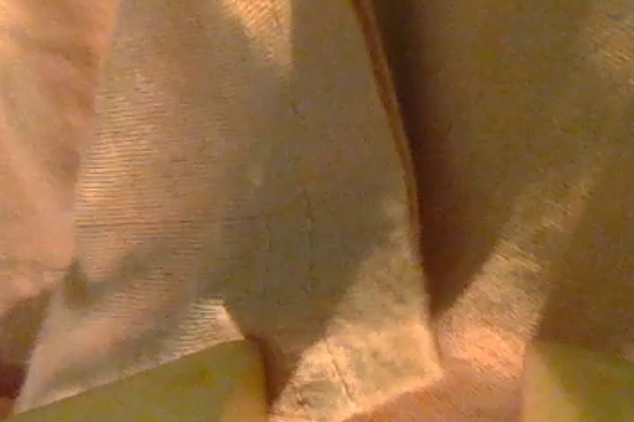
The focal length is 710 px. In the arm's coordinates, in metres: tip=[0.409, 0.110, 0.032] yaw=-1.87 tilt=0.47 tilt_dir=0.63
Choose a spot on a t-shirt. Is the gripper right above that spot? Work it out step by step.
T-shirt: at (615, 38)
Spot straight below the gripper: (401, 367)
Offset right in the image ≈ 0.025 m
Offset up in the image ≈ 0.044 m
Image right, in the arm's axes = (cos(yaw), sin(yaw)) = (cos(-1.87), sin(-1.87)) = (-0.295, -0.956)
Image up, in the arm's axes = (-sin(yaw), cos(yaw)) = (0.956, -0.295)
Move = offset right × image right + offset up × image up = 0.025 × (-0.295, -0.956) + 0.044 × (0.956, -0.295) = (0.035, -0.037) m
Target = tip + move = (0.409, 0.110) + (0.035, -0.037) = (0.444, 0.073) m
Length of the move = √(0.035² + (-0.037)²) = 0.051 m
Lined up (within 0.02 m)? 0.051 ≥ 0.02, so no
